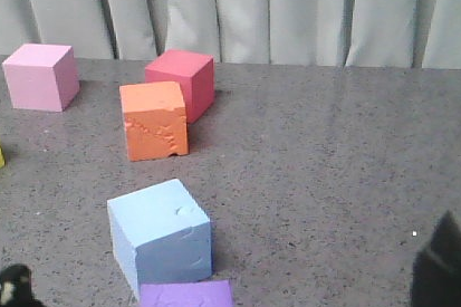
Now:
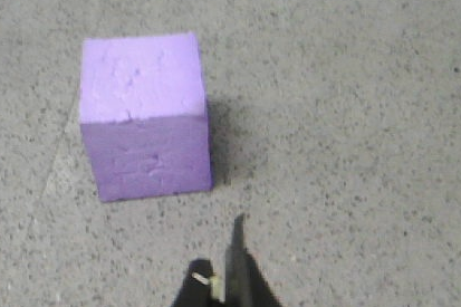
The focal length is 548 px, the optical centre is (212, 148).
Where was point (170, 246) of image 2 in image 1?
out of view
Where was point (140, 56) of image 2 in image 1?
[184, 302]
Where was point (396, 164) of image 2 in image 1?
out of view
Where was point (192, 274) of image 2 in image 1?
on the gripper
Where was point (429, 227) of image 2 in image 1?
out of view
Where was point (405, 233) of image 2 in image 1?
out of view
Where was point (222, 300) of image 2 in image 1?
on the gripper
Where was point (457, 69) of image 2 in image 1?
out of view
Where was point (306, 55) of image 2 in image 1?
[319, 286]
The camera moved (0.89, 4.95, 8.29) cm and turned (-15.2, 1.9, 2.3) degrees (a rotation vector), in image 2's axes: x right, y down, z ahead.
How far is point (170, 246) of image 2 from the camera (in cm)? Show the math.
In image 1: out of view, so can't triangulate
Depth by eye ≈ 27.0 cm
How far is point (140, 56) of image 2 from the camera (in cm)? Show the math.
In image 1: (184, 302)
Lens distortion: small
Without the rotation = (184, 302) rotated by (15.2, -1.9, -2.3) degrees = (170, 154)
Shift in y = 154 - 56 = 98 px
Pixels from centre = 154 - 148 = 6 px
Depth = (focal length × move down - pixels from centre × move ahead) / shift = (548 × 4.95 - 6 × 8.29) / 98 = (2712.6 - 49.74) / 98 = 2662.86 / 98 = 27.2 cm
